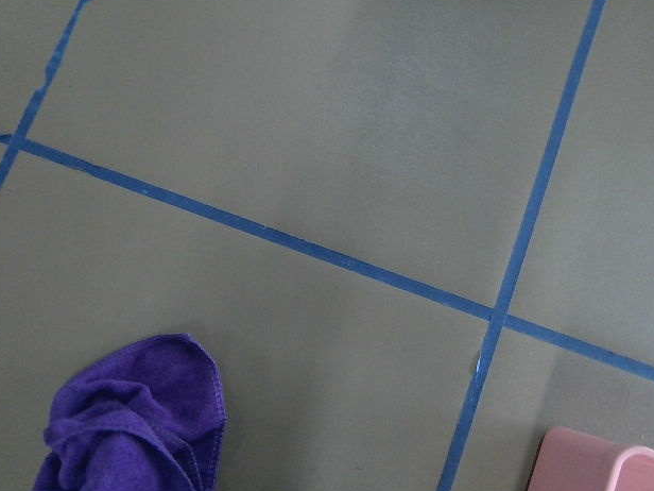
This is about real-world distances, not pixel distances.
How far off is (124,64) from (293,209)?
0.184m

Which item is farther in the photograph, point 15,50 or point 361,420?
point 15,50

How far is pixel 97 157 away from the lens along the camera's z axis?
0.387 metres

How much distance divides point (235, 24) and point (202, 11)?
3.0 centimetres

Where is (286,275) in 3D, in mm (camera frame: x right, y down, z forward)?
(-31, 23, 375)

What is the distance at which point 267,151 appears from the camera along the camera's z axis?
1.276 ft

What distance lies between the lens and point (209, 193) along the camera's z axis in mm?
384

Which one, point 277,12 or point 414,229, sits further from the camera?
point 277,12

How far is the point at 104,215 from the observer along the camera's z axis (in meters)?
0.381

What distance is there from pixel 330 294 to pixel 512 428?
16.5cm

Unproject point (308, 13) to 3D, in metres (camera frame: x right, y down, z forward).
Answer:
(-0.015, -0.192, 0.406)

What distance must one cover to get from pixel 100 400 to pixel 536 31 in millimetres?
445

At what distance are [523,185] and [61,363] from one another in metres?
0.379

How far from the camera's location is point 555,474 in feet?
1.046

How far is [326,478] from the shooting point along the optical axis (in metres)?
0.354

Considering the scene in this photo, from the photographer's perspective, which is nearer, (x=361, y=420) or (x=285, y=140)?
(x=361, y=420)

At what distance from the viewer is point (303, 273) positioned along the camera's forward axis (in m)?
0.375

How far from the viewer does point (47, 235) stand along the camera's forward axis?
0.378 meters

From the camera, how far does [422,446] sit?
0.357 metres

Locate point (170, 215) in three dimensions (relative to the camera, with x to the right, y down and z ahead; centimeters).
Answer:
(-12.2, -2.4, 38.1)

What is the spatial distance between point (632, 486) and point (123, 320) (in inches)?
15.33
